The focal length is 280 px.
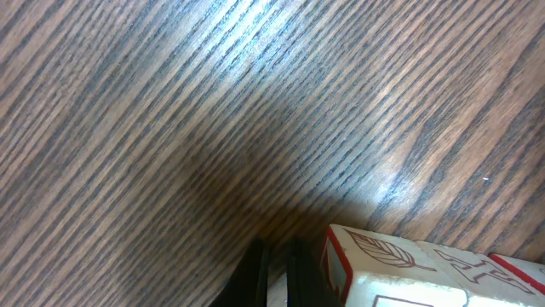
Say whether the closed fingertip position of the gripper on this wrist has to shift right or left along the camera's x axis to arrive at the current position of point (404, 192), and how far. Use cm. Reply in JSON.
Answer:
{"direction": "right", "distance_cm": 4.6}

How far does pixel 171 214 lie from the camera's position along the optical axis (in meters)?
0.094

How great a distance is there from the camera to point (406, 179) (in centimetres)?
9.3

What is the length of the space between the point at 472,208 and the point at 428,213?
15 mm

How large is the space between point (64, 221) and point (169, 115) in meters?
0.052

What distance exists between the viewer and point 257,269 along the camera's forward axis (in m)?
0.071

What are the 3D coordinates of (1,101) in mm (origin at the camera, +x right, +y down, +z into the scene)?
(-86, -17, 86)

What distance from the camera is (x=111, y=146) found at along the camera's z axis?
0.293 ft

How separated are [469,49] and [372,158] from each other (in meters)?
0.045

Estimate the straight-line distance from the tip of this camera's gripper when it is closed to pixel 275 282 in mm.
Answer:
13

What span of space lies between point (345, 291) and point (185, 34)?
3.37 inches

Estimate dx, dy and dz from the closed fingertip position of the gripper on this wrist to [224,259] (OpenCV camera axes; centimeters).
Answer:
(-1.6, 0.3, 0.2)

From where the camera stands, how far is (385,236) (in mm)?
93

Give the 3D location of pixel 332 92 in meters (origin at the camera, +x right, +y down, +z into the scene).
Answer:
(0.019, -0.020, 0.088)

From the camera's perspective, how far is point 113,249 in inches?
3.76

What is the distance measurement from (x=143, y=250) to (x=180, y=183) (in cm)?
2.8

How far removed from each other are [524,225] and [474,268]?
3.2cm

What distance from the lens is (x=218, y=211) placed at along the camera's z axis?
0.094 m

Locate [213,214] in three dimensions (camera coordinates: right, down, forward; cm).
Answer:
(-2.1, 2.0, 9.4)

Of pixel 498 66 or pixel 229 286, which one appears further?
pixel 498 66

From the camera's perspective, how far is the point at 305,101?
8.8 centimetres

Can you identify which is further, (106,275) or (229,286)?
(106,275)

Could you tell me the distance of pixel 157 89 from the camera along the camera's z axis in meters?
0.087

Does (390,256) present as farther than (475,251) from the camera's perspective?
No
